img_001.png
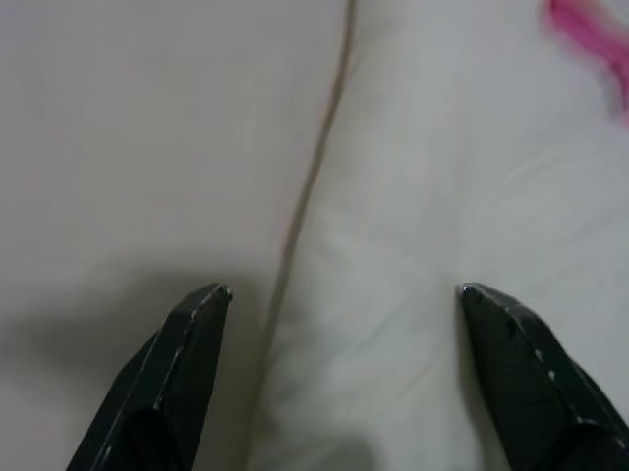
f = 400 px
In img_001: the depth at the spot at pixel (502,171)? around 11.9cm
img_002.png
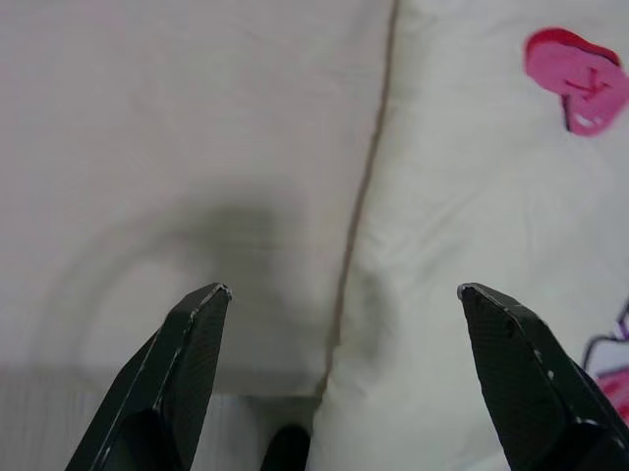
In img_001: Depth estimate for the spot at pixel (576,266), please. around 12.2cm
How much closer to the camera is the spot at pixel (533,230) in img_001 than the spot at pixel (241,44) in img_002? 13.8cm
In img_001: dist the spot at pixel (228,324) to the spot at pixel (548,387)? around 7.7cm
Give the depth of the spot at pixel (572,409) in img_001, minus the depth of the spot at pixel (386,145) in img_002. -19.6cm
